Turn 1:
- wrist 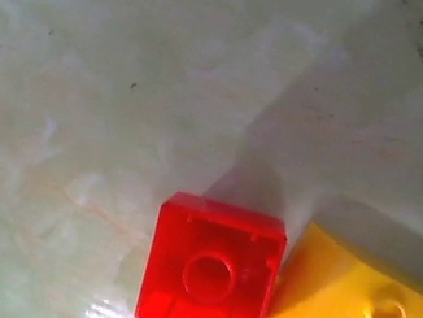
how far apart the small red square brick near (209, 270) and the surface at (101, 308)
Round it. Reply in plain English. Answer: The vector from the small red square brick near (209, 270) to the surface at (101, 308) has a length of 2 inches.
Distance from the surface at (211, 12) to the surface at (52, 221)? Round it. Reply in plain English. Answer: Going straight from the surface at (52, 221) to the surface at (211, 12) covers 3 inches.
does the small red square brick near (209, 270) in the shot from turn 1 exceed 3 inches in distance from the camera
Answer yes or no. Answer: yes
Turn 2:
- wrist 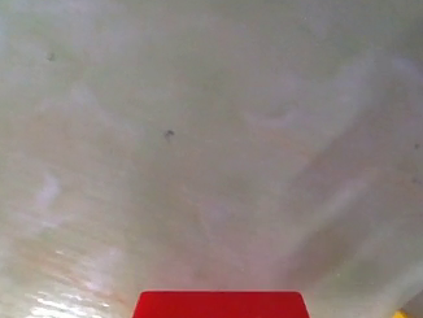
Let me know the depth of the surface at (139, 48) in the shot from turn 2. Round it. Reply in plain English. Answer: The range from the camera to the surface at (139, 48) in the shot from turn 2 is 4 inches.
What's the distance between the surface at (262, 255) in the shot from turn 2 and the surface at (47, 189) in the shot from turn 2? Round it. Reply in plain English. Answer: The surface at (262, 255) in the shot from turn 2 and the surface at (47, 189) in the shot from turn 2 sit about 2 inches from each other.
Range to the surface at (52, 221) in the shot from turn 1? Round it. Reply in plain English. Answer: The distance between the lens and the surface at (52, 221) in the shot from turn 1 is 6 inches.
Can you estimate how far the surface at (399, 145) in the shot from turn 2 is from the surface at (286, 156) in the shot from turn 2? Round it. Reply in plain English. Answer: Going straight from the surface at (286, 156) in the shot from turn 2 to the surface at (399, 145) in the shot from turn 2 covers 1 inch.
